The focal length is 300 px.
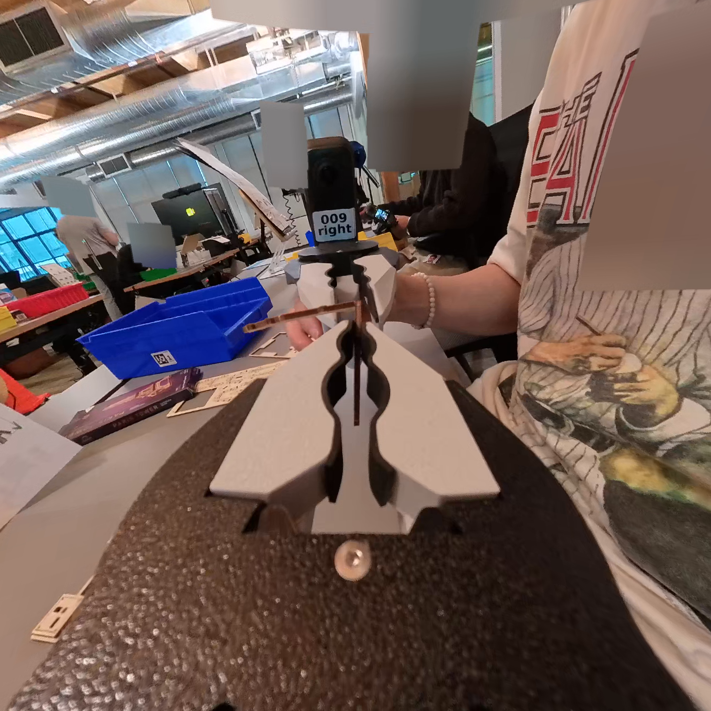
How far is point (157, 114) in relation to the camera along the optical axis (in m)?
4.778

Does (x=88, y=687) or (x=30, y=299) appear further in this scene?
(x=30, y=299)

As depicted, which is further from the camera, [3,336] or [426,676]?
[3,336]

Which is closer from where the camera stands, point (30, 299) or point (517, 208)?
point (517, 208)

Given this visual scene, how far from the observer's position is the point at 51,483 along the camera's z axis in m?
0.352

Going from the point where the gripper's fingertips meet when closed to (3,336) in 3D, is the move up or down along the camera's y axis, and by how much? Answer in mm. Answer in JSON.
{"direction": "up", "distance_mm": 76}

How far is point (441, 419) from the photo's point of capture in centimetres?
8.2

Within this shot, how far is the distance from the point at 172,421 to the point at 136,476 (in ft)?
0.309

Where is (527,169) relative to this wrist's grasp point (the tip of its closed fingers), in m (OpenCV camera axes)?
(0.175, -0.175, 0.151)

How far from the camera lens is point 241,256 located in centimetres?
421.0

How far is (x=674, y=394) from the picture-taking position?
0.546 feet

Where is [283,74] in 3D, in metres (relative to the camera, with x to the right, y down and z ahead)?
(-1.127, -4.411, 4.691)

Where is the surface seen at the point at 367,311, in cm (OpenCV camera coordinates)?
(0.7, -2.5, 17.3)

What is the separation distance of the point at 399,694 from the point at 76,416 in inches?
24.23

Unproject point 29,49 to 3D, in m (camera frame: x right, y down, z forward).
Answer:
(-2.806, -2.631, 2.567)

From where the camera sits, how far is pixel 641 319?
0.188 meters

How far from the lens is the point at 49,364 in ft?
12.575

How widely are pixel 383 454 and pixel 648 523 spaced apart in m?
0.205

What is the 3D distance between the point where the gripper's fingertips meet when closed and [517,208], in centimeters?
29.3

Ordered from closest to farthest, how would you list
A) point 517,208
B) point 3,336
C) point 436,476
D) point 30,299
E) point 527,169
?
point 436,476 → point 527,169 → point 517,208 → point 3,336 → point 30,299

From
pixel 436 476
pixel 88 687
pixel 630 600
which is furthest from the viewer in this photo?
pixel 630 600

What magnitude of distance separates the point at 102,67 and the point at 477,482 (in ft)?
15.534

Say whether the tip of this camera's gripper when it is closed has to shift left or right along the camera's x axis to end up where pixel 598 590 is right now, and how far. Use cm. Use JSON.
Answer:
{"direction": "right", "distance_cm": 4.1}

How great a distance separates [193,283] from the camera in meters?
3.527

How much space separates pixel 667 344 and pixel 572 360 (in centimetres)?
5.9

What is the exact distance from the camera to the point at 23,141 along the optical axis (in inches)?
185.92

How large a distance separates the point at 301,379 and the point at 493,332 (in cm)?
35.4
